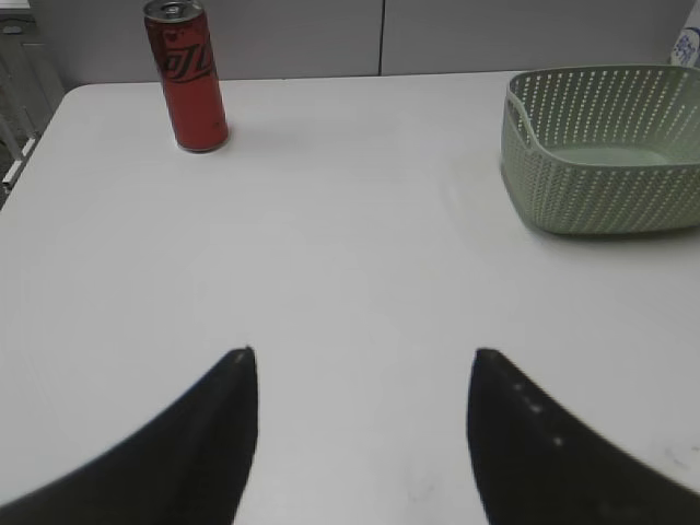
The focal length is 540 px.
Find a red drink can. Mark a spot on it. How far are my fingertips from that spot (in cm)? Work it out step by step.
Where the fingertips would meet: at (362, 403), depth ≈ 12.0 cm
Red drink can: at (186, 74), depth ≈ 49.7 cm
Forward = object depth − fingertip depth = 49.7 − 12.0 = 37.7 cm
Right of the fingertips ≈ -15.3 cm
Down from the fingertips ≈ -19.1 cm
Distance = √(forward² + right² + down²) = √(37.7² + (-15.3)² + (-19.1)²) = 44.9 cm
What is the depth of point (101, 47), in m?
0.63
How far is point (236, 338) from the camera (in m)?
0.40
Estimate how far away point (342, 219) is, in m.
0.48
